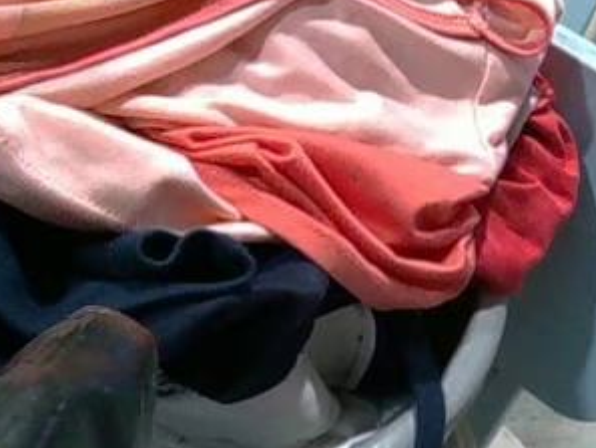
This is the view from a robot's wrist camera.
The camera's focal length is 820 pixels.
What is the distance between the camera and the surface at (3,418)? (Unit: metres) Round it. 0.07 metres.
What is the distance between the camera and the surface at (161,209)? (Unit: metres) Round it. 0.25 metres.
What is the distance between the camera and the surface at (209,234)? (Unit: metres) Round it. 0.24 metres.
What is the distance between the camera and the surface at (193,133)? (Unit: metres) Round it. 0.28 metres.
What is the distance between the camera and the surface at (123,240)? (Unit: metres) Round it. 0.24 metres.
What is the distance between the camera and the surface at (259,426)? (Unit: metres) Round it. 0.27 metres.
